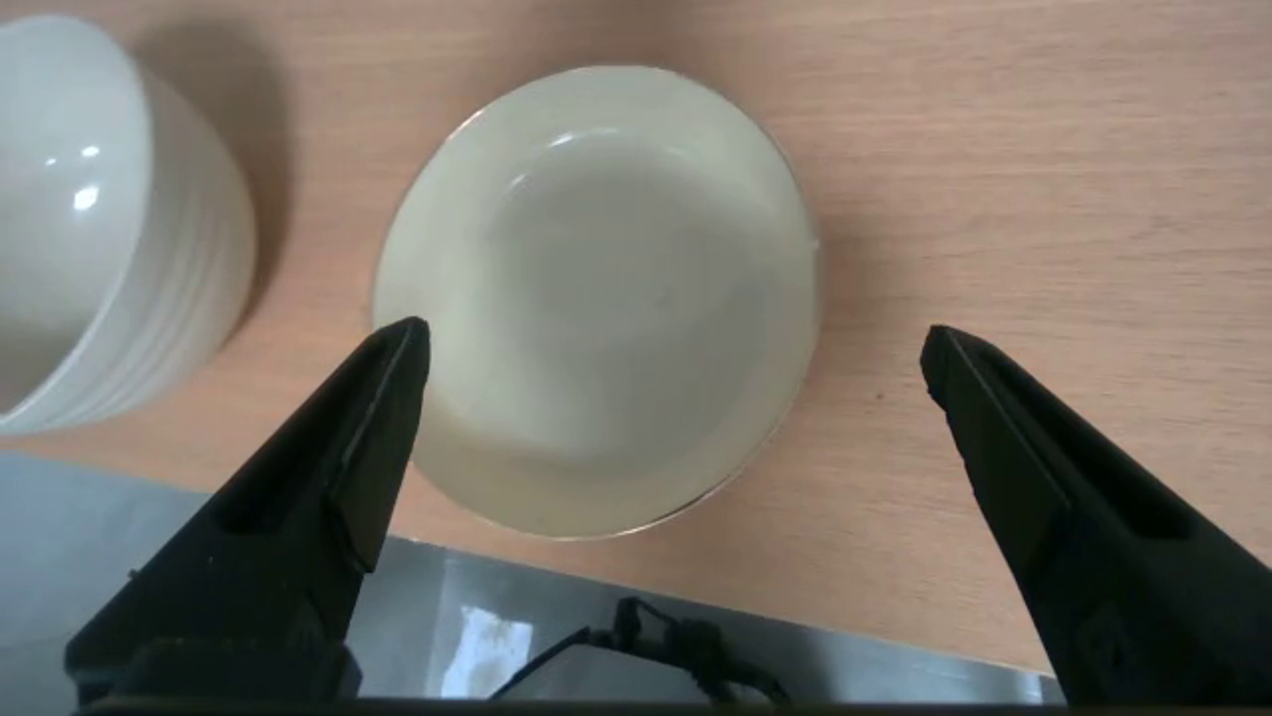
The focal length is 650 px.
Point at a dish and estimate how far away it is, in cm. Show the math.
Position in the image: (595, 299)
Opposite edges: (536, 81), (665, 518)
Span in pixels = sqrt((665 - 536)**2 + (518 - 81)**2) = 456 px
Actual span ~ 15.2 cm
Depth = focal length * actual span / span in pixels = 650 * 15.2 / 456 = 21.7 cm
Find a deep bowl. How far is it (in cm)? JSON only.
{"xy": [100, 219], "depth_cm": 29.3}
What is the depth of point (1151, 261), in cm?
18.4
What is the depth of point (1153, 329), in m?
0.182
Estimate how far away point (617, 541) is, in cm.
22.4
